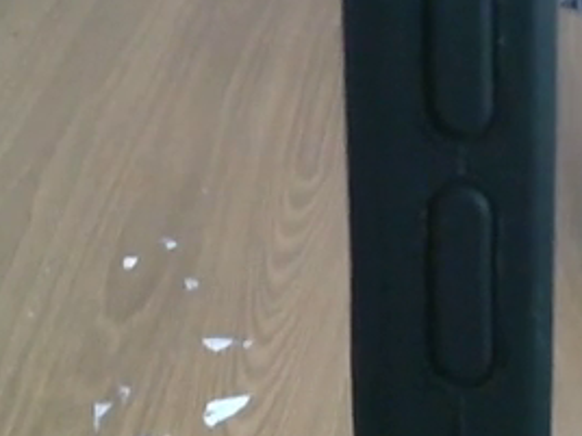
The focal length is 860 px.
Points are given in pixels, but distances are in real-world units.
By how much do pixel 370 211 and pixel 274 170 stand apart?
1.444ft

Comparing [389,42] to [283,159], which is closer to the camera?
[389,42]

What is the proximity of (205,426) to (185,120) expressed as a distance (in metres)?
0.194

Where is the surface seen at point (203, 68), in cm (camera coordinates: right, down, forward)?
(-5.2, -9.2, 54.2)

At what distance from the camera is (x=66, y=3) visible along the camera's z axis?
1.829ft

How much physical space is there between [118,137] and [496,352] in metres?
0.451

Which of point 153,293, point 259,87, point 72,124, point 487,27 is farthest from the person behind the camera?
point 259,87

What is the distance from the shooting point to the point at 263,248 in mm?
457

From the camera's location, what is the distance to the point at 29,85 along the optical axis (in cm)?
50.5

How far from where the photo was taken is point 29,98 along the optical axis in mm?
499

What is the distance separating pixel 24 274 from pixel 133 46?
0.591ft

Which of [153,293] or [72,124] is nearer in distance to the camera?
[153,293]

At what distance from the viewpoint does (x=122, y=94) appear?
0.514m

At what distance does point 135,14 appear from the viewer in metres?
0.564

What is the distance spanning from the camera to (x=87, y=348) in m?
0.402

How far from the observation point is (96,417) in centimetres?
38.2

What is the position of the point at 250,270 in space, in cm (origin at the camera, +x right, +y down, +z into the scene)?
(-1.9, 2.7, 44.7)

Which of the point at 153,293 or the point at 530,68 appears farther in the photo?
the point at 153,293

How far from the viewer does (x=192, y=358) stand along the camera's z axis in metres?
0.407

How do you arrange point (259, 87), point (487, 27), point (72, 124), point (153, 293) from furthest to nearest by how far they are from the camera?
1. point (259, 87)
2. point (72, 124)
3. point (153, 293)
4. point (487, 27)

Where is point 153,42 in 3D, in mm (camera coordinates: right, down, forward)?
(-83, -109, 548)

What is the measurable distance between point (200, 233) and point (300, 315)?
0.069 metres
